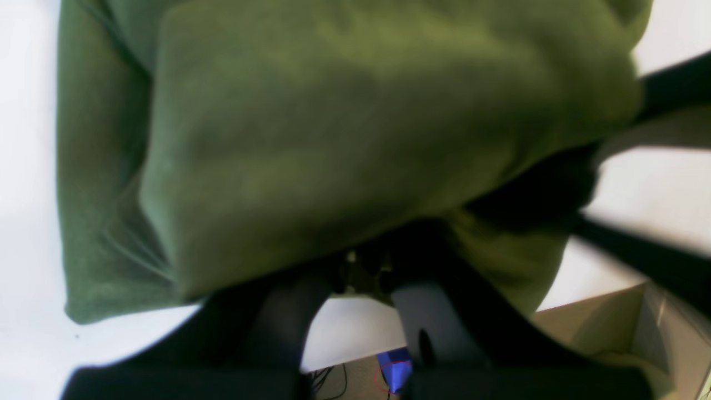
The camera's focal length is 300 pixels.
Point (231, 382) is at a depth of 39 mm.
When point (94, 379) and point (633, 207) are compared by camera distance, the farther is point (633, 207).
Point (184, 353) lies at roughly 50 mm from the camera.
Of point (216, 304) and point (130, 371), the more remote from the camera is point (216, 304).
